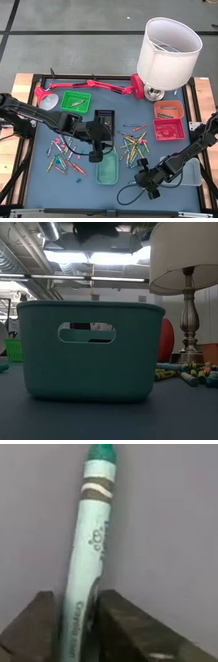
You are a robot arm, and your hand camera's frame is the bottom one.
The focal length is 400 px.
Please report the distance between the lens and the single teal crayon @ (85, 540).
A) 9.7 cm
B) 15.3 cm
A) 9.7 cm

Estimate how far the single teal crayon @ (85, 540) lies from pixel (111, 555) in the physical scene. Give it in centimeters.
0.9 cm.

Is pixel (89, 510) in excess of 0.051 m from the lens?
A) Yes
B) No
A) Yes

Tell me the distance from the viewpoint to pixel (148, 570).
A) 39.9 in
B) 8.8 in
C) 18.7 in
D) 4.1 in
D) 4.1 in

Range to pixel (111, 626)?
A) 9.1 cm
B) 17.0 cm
A) 9.1 cm

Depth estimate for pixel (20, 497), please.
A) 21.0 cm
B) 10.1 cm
B) 10.1 cm

